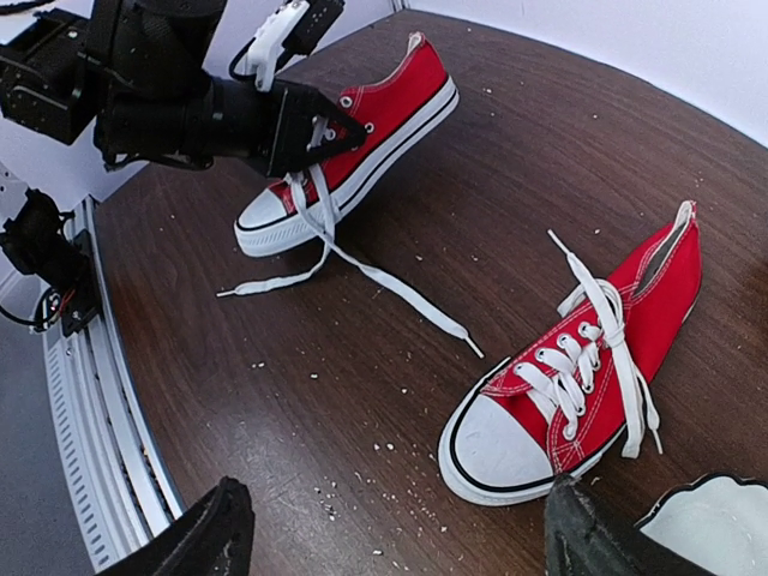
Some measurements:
Would the horizontal pixel coordinate of the centre be smaller than that of the shoe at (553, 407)?
A: no B: yes
B
After a quarter turn to the right, which edge would the shoe be closer to, the bottom or top?
A: bottom B: top
A
